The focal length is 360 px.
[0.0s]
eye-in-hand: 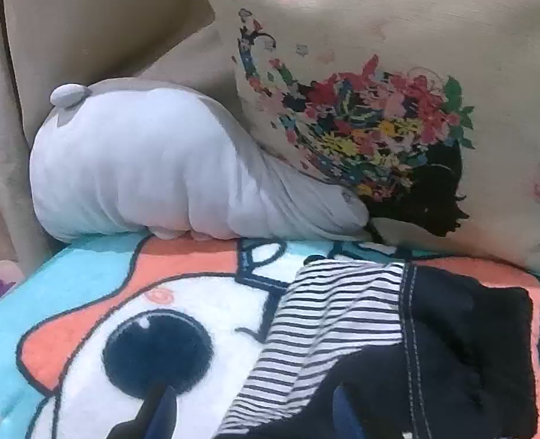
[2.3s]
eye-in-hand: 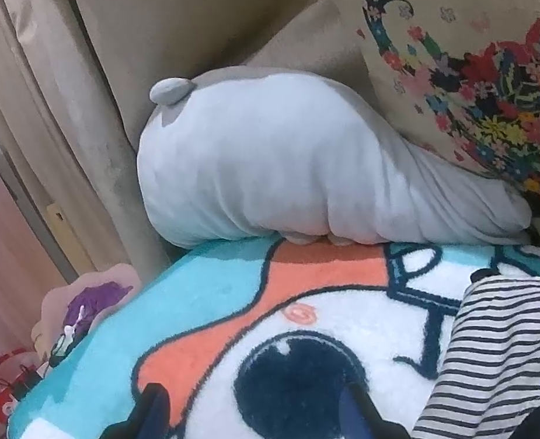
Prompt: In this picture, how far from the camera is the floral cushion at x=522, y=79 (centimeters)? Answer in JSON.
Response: {"result_cm": 15.7}

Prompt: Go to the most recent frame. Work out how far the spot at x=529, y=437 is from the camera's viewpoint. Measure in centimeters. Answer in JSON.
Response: {"result_cm": 10.1}

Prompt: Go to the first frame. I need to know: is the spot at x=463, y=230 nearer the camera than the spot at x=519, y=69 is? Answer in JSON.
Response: {"result": false}

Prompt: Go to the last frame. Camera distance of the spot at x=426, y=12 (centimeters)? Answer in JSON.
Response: {"result_cm": 17.5}

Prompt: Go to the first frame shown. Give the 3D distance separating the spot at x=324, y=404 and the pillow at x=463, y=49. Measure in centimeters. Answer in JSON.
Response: {"result_cm": 22.7}

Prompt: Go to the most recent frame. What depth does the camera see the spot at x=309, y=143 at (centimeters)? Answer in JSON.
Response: {"result_cm": 28.3}

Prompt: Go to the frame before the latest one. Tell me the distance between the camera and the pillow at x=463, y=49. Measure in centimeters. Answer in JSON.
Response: {"result_cm": 18.5}

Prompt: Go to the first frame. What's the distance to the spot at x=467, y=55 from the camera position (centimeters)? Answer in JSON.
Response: {"result_cm": 18.6}

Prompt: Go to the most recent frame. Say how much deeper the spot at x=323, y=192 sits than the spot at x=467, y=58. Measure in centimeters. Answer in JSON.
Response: {"result_cm": 11.9}

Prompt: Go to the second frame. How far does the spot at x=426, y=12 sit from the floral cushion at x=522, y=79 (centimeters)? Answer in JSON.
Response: {"result_cm": 6.6}

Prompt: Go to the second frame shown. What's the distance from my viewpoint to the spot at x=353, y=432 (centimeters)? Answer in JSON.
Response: {"result_cm": 9.1}

